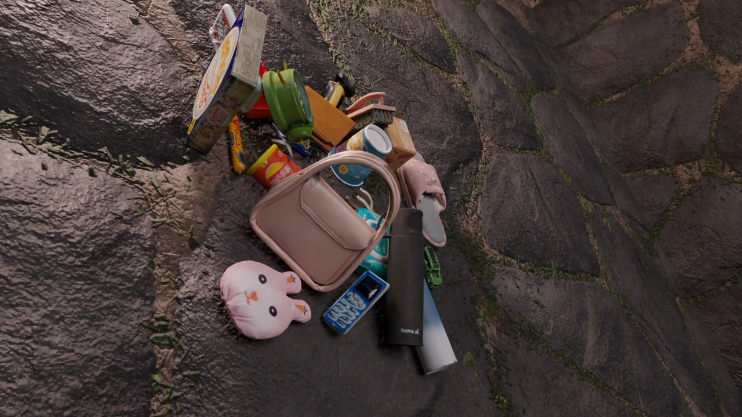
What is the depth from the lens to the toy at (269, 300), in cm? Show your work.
Edges: (225, 305), (308, 305)
Real span parallel to the image plane: about 12.5 cm
Span in the image = 308 - 225 = 83 px
Focal length: about 530 px
Depth = focal length * real span / span in the image = 530 * 12.5 / 83 = 79.8 cm
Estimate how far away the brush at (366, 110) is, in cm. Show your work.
Edges: (352, 127), (396, 109)
Real span parallel to the image plane: about 10.2 cm
Span in the image = sqrt((396 - 352)^2 + (127 - 109)^2) = 48 px
Depth = focal length * real span / span in the image = 530 * 10.2 / 48 = 112.6 cm
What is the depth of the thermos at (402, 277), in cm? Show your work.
Edges: (406, 208), (403, 346)
Real span parallel to the image plane: about 24.8 cm
Span in the image = sqrt((406 - 403)^2 + (346 - 208)^2) = 138 px
Depth = focal length * real span / span in the image = 530 * 24.8 / 138 = 95.2 cm
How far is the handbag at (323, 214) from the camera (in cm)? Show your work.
Edges: (282, 260), (383, 160)
Real span parallel to the image plane: about 22.5 cm
Span in the image = sqrt((383 - 282)^2 + (260 - 160)^2) = 142 px
Depth = focal length * real span / span in the image = 530 * 22.5 / 142 = 84.0 cm
